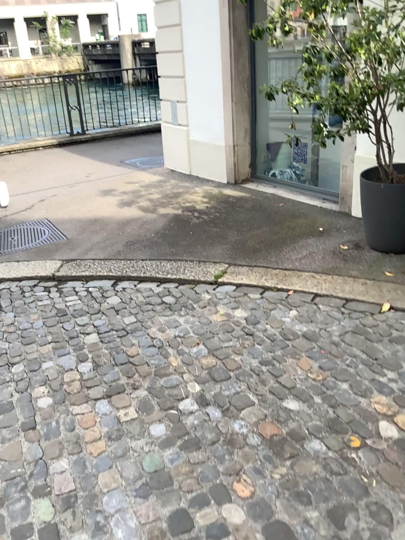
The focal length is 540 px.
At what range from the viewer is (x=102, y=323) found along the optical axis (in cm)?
347

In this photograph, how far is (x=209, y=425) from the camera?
93.7 inches

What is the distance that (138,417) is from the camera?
8.18ft

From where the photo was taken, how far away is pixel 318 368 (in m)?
2.72

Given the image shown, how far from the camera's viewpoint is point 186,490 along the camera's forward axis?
79.3 inches

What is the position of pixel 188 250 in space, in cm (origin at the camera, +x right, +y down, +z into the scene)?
(-11, -17, 449)

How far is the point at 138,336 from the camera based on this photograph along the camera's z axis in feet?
10.7

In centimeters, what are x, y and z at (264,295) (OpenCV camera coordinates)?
(42, 17, 362)

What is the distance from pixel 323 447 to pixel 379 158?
220 centimetres

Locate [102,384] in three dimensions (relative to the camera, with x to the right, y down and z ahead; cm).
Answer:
(-52, 59, 279)

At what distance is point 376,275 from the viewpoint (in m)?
3.66

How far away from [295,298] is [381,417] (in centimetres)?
133

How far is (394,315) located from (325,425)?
1.15 m

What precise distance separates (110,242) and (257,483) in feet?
10.6

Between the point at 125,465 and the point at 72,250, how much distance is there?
2.89 m

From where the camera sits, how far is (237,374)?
9.02 feet

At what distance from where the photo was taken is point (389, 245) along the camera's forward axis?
3785 millimetres
